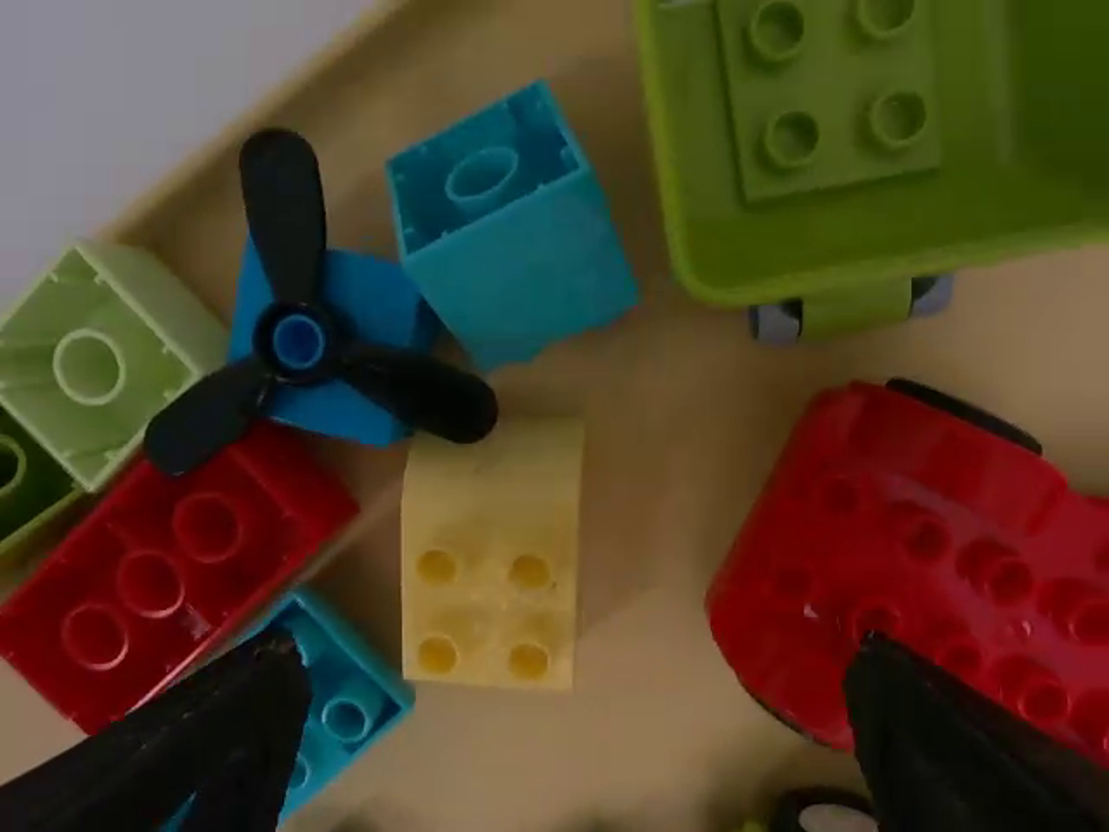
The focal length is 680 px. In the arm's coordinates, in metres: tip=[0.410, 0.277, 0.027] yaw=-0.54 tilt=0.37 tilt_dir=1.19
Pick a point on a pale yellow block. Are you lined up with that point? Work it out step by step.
Pale yellow block: pixel (491, 555)
Spot straight below the gripper: (581, 606)
Offset right in the picture ≈ -0.015 m
Offset up in the picture ≈ 0.010 m
Picture right, in the arm's axes = (cos(yaw), sin(yaw)) = (cos(-0.54), sin(-0.54)) = (0.858, -0.514)
Picture up, in the arm's axes = (-sin(yaw), cos(yaw)) = (0.514, 0.858)
Move = offset right × picture right + offset up × picture up = -0.015 × (0.858, -0.514) + 0.010 × (0.514, 0.858) = (-0.008, 0.016) m
Target = tip + move = (0.410, 0.277) + (-0.008, 0.016) = (0.402, 0.293) m
Length of the move = √((-0.008)² + 0.016²) = 0.018 m
Lined up (within 0.02 m)? 0.018 < 0.02, so yes
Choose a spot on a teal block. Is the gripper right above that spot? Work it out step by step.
Teal block: pixel (517, 234)
Spot straight below the gripper: (581, 606)
Offset right in the picture ≈ -0.009 m
Offset up in the picture ≈ 0.063 m
Picture right, in the arm's axes = (cos(yaw), sin(yaw)) = (cos(-0.54), sin(-0.54)) = (0.858, -0.514)
Picture up, in the arm's axes = (-sin(yaw), cos(yaw)) = (0.514, 0.858)
Move = offset right × picture right + offset up × picture up = -0.009 × (0.858, -0.514) + 0.063 × (0.514, 0.858) = (0.025, 0.059) m
Target = tip + move = (0.410, 0.277) + (0.025, 0.059) = (0.435, 0.336) m
Length of the move = √(0.025² + 0.059²) = 0.064 m
Lined up (within 0.02 m)? 0.064 ≥ 0.02, so no
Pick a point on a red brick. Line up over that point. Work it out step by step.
Red brick: pixel (163, 581)
Spot straight below the gripper: (581, 606)
Offset right in the picture ≈ -0.078 m
Offset up in the picture ≈ 0.003 m
Picture right, in the arm's axes = (cos(yaw), sin(yaw)) = (cos(-0.54), sin(-0.54)) = (0.858, -0.514)
Picture up, in the arm's axes = (-sin(yaw), cos(yaw)) = (0.514, 0.858)
Move = offset right × picture right + offset up × picture up = -0.078 × (0.858, -0.514) + 0.003 × (0.514, 0.858) = (-0.065, 0.043) m
Target = tip + move = (0.410, 0.277) + (-0.065, 0.043) = (0.345, 0.320) m
Length of the move = √((-0.065)² + 0.043²) = 0.078 m
Lined up before moving (within 0.02 m)? 0.078 ≥ 0.02, so no
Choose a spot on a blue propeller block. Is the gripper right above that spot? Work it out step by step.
Blue propeller block: pixel (298, 340)
Spot straight below the gripper: (581, 606)
Offset right in the picture ≈ -0.046 m
Offset up in the picture ≈ 0.047 m
Picture right, in the arm's axes = (cos(yaw), sin(yaw)) = (cos(-0.54), sin(-0.54)) = (0.858, -0.514)
Picture up, in the arm's axes = (-sin(yaw), cos(yaw)) = (0.514, 0.858)
Move = offset right × picture right + offset up × picture up = -0.046 × (0.858, -0.514) + 0.047 × (0.514, 0.858) = (-0.015, 0.064) m
Target = tip + move = (0.410, 0.277) + (-0.015, 0.064) = (0.395, 0.341) m
Length of the move = √((-0.015)² + 0.064²) = 0.066 m
Lined up (within 0.02 m)? 0.066 ≥ 0.02, so no
